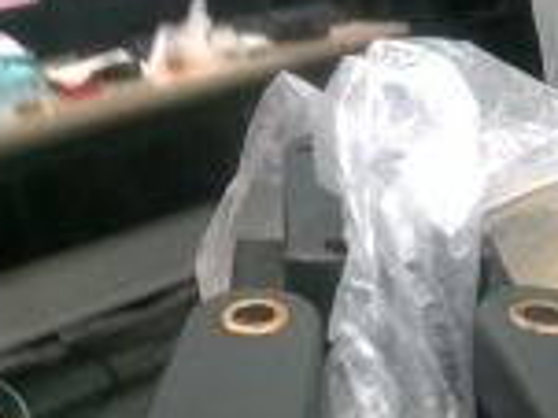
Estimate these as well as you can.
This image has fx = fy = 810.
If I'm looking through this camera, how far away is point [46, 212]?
Around 1.64 m.
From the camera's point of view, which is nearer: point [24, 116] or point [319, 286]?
That would be point [319, 286].
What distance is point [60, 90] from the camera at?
It's roughly 1.30 m from the lens.
